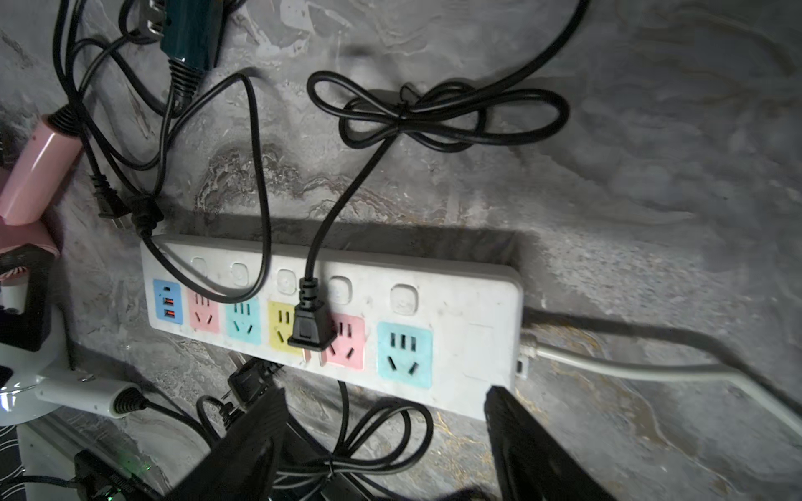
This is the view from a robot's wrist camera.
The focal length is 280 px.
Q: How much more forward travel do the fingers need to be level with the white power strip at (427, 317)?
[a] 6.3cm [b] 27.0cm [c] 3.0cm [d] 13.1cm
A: a
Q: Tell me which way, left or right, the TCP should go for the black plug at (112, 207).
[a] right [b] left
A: b
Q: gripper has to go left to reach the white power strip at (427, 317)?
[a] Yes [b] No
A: b
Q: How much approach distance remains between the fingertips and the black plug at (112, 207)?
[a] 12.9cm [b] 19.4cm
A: b
